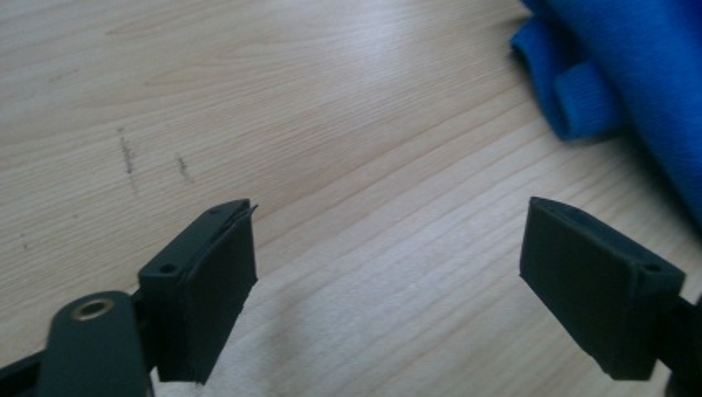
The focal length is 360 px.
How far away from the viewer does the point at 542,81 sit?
172mm

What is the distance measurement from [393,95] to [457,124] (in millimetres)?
35

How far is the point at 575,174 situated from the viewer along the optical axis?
15.3 cm

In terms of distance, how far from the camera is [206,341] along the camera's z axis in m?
0.07

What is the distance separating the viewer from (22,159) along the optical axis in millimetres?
159

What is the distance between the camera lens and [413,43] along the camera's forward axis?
0.20m

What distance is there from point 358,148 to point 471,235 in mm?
61

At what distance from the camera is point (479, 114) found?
171 mm

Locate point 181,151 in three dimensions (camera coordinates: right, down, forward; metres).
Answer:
(-0.077, -0.021, 0.161)

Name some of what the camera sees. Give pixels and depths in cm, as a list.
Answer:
- cloth (629, 75): 13.9 cm

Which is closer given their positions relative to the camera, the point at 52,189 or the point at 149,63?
the point at 52,189

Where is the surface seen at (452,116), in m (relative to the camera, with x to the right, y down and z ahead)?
(0.048, -0.039, 0.171)

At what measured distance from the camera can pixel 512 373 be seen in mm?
114

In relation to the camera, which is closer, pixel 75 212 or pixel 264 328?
pixel 264 328

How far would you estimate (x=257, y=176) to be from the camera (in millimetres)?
154

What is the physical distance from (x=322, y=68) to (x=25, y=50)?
167 mm

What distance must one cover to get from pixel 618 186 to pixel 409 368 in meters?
0.12

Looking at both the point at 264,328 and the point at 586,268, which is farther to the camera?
the point at 264,328
